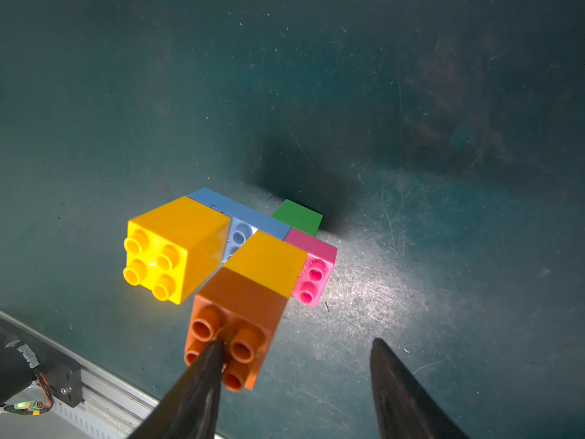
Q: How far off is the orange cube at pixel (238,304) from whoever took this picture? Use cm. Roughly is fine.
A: Around 9 cm
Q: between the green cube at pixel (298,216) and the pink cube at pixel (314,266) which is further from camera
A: The green cube
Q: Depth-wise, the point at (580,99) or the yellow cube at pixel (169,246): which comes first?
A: The yellow cube at pixel (169,246)
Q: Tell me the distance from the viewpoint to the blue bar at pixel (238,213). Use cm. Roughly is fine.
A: Around 15 cm
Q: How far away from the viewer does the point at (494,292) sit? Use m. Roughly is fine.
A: Around 0.17 m
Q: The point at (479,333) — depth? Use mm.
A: Around 178 mm
